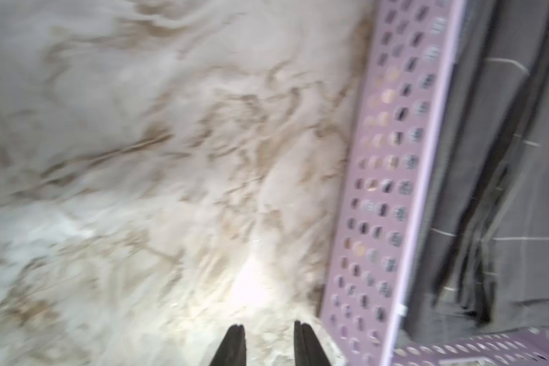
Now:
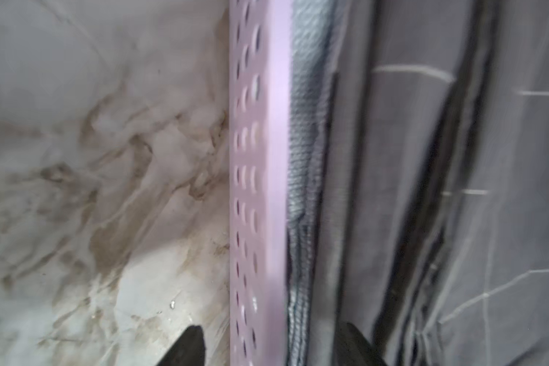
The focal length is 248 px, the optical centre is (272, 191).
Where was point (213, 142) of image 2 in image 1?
[334, 104]
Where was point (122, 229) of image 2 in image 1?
[274, 144]
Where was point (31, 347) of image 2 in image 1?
[211, 204]
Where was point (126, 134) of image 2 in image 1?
[289, 85]
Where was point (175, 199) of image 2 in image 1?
[306, 134]
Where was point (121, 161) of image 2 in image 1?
[284, 101]
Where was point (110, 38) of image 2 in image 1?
[294, 27]
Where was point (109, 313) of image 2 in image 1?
[255, 197]
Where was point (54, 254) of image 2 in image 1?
[237, 148]
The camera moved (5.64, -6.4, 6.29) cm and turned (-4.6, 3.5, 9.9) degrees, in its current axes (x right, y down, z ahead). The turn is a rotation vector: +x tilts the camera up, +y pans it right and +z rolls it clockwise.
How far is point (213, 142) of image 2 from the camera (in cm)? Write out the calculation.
In image 1: (334, 104)
Lens distortion: small, but non-square pixels can throw off triangulation
Depth by eye ≈ 13.3 cm
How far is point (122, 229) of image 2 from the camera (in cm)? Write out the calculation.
In image 1: (274, 144)
Lens distortion: small
With the camera's turn undone = (274, 144) rotated by (4.6, -3.5, -9.9) degrees = (249, 125)
Parallax in x = 249 - 122 = 127 px
Pixels from centre = 249 - 272 = -23 px
Depth = (focal length × move right - pixels from centre × move ahead) / parallax = (248 × 5.64 - (-23) × 6.29) / 127 = (1398.72 - (-144.67)) / 127 = 1543.39 / 127 = 12.2 cm
